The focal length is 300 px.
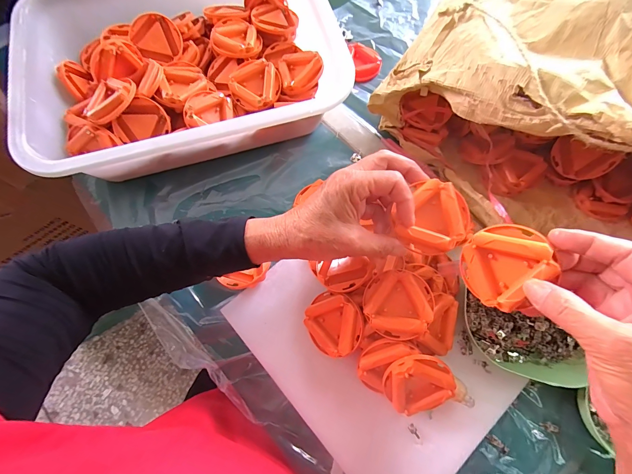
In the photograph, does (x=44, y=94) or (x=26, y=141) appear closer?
(x=26, y=141)

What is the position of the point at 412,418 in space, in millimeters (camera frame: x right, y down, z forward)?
(96, 182, 302)

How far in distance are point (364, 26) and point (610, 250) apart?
49.9 cm

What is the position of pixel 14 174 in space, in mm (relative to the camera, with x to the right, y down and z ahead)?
(-463, -97, 465)

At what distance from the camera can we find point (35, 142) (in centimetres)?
34.4

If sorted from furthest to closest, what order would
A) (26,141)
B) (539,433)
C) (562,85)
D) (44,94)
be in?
1. (44,94)
2. (26,141)
3. (539,433)
4. (562,85)

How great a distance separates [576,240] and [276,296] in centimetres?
26.4

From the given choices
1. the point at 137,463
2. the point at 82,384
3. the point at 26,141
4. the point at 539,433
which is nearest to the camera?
the point at 137,463

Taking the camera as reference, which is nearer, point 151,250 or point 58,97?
point 151,250

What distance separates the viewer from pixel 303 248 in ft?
0.79

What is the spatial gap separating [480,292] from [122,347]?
125.6cm

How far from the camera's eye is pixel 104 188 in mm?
410

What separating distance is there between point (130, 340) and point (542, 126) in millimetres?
1310

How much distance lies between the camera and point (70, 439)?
18.7cm

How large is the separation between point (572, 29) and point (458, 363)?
32.0 centimetres

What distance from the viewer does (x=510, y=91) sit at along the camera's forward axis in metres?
0.25

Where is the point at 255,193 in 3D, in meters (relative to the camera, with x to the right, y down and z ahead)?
(-0.080, -0.057, 0.397)

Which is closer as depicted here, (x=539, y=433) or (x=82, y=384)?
(x=539, y=433)

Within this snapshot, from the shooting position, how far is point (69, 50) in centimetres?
43.5

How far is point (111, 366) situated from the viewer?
1082 mm

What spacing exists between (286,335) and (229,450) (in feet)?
0.36

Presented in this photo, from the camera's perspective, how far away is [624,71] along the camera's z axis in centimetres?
23.6

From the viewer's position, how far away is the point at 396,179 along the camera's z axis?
0.24 meters
